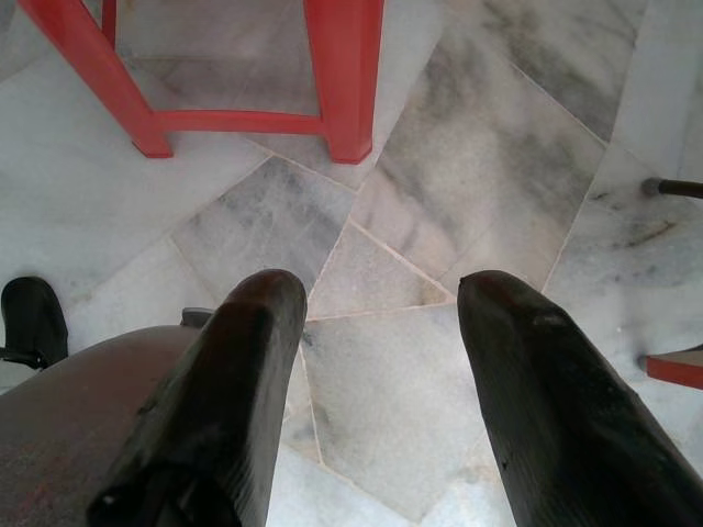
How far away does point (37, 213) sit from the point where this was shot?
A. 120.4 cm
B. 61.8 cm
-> B.
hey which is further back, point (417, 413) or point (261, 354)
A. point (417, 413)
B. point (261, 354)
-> A.
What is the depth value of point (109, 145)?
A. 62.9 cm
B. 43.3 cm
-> A.
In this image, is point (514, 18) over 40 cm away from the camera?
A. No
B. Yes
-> B.
